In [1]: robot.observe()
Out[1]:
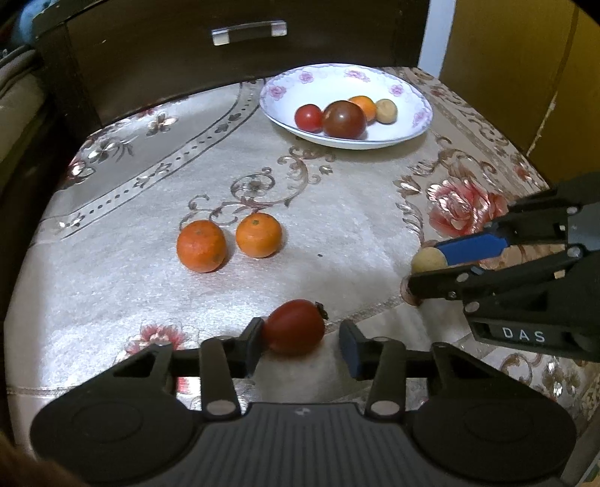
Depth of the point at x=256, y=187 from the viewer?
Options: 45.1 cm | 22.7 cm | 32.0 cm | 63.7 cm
22.7 cm
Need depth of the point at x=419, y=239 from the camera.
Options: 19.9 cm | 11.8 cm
19.9 cm
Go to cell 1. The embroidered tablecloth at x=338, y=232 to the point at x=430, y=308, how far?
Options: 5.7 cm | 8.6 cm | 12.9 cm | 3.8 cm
8.6 cm
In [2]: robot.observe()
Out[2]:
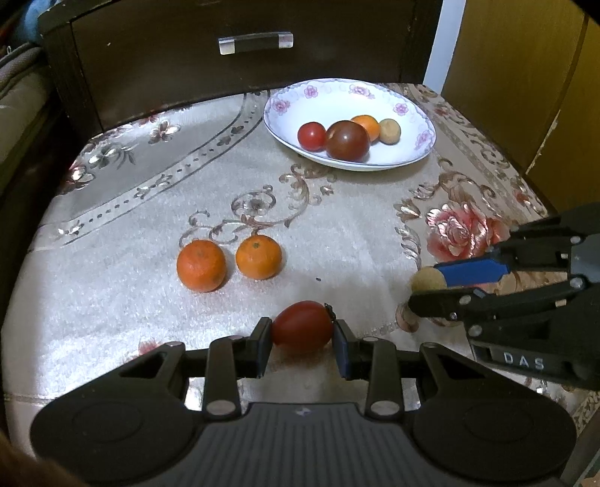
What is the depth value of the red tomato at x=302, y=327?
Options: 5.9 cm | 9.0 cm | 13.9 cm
13.9 cm
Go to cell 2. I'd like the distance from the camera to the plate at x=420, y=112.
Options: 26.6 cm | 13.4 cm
26.6 cm
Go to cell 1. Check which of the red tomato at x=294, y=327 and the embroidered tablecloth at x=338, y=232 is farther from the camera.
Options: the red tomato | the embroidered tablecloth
the embroidered tablecloth
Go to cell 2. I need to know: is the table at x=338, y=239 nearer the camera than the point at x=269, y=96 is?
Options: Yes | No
Yes
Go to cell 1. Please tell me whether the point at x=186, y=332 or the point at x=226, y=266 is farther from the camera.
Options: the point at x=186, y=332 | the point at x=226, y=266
the point at x=226, y=266
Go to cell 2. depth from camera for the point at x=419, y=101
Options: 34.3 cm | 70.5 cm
34.3 cm
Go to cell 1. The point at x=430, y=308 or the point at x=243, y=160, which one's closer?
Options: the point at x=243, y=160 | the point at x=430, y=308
the point at x=430, y=308
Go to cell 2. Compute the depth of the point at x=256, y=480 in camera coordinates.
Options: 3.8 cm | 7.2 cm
3.8 cm
